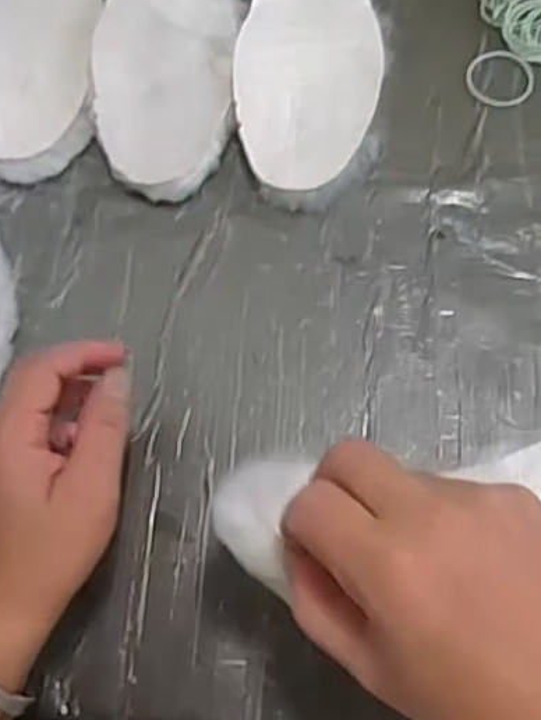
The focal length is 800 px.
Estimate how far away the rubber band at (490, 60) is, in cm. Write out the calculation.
Edge pixels: (464, 79), (535, 79)
Physical size: about 4.6 cm
Size in pixels = 535 - 464 = 71 px
Distance from the camera = focal length * physical size / size in pixels = 800 * 4.6 / 71 = 51.8 cm
